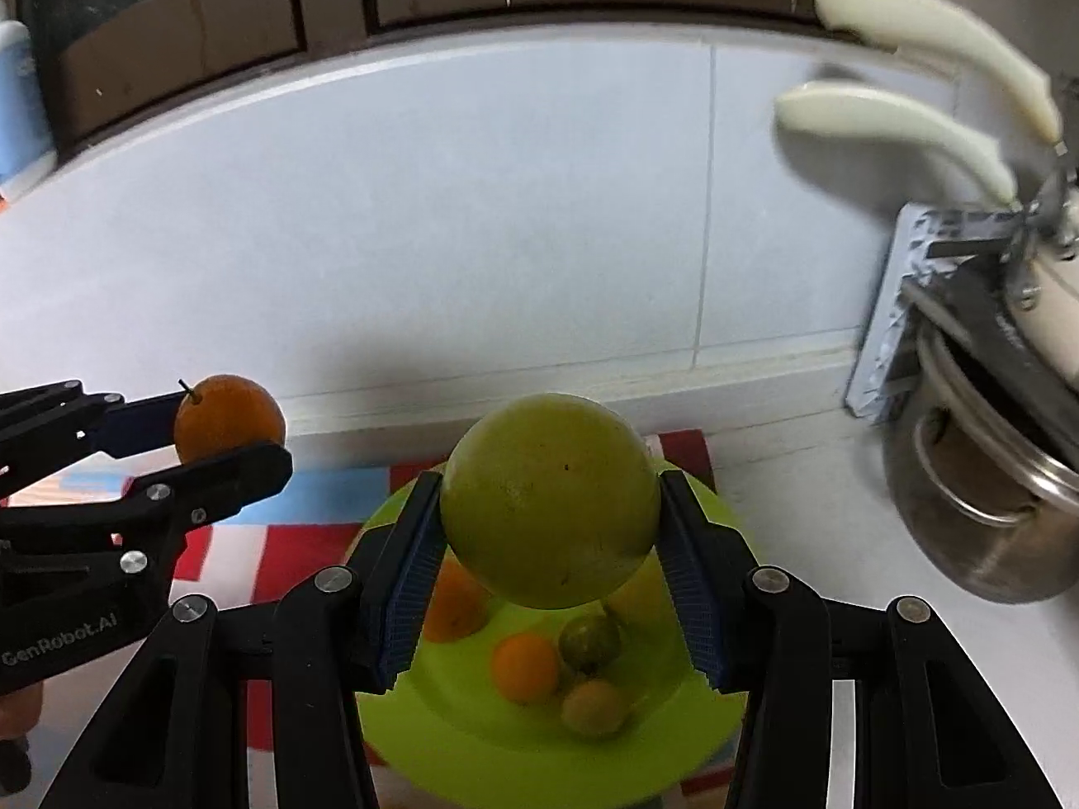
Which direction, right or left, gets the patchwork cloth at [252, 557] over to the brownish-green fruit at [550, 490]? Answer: Right
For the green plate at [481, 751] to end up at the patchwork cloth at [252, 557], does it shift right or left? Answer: Left
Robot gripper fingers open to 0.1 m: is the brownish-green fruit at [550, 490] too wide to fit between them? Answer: No
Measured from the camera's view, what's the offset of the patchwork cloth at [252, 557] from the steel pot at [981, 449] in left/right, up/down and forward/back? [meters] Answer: Left: 0.402 m, down: 0.085 m, forward: 0.085 m
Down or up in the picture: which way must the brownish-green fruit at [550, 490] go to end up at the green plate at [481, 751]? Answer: Down
